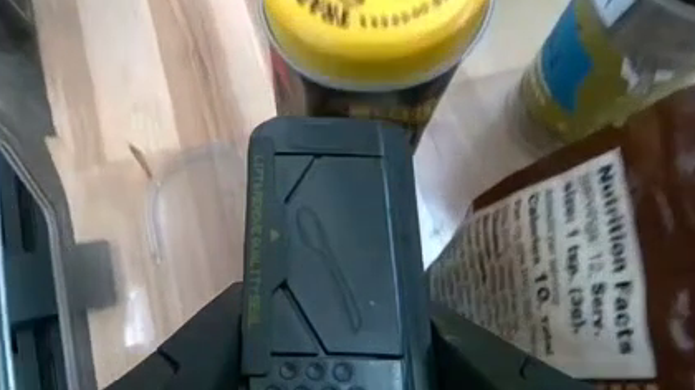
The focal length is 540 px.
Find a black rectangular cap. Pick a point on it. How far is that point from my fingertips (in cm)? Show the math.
Where the fingertips would meet: at (328, 306), depth ≈ 10.9 cm
Black rectangular cap: at (263, 314), depth ≈ 8.1 cm
Forward = object depth - fingertip depth = 8.1 - 10.9 = -2.8 cm
Right of the fingertips ≈ -1.2 cm
Down from the fingertips ≈ -0.3 cm
Distance = sqrt(forward^2 + right^2 + down^2) = sqrt((-2.8)^2 + (-1.2)^2 + (-0.3)^2) = 3.1 cm
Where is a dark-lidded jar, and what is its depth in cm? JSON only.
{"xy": [674, 0], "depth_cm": 13.2}
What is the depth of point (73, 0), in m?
0.249
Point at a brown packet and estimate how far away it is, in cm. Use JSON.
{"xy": [608, 281], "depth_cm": 9.2}
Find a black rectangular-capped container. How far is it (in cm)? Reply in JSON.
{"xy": [336, 275], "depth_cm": 8.4}
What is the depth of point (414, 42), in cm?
10.1
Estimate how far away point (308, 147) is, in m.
0.096
